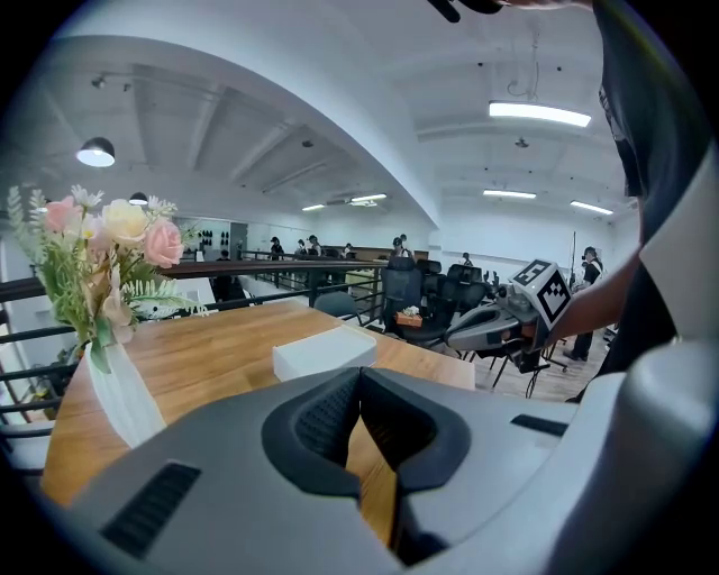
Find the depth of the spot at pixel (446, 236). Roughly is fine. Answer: 17 feet
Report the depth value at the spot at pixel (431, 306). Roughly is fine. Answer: 8 feet
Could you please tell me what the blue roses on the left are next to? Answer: The roses are pink and cream, not blue; they're beside greenery.
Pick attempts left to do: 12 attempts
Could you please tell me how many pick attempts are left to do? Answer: There are 12 attempts left to do.
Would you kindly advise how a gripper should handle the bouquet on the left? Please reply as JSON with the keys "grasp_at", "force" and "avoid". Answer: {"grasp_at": "the white wrapped-looking lower part", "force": "gentle", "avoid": "squeezing the petals and leaves"}
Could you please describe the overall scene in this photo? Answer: A gripper is held over a wooden table in a large, bright room with a white ceiling and hanging lights. Flowers in pink and cream and a white box-like object are on or by the table, and a second gripper carrying black-and-white markers is at the right. Beyond a dark railing there are office chairs and several people in the background.
